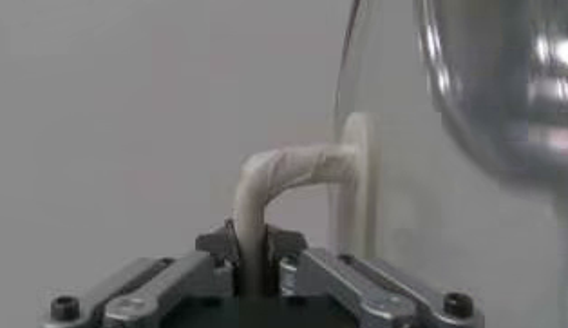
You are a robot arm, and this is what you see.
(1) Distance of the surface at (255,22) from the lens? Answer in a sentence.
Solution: The camera's distance to the surface at (255,22) comes out to 57.5cm.
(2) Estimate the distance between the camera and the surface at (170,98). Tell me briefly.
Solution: The depth at the surface at (170,98) is 56.7cm.
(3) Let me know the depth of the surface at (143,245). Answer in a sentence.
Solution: The image puts the surface at (143,245) at a depth of 57.2cm.
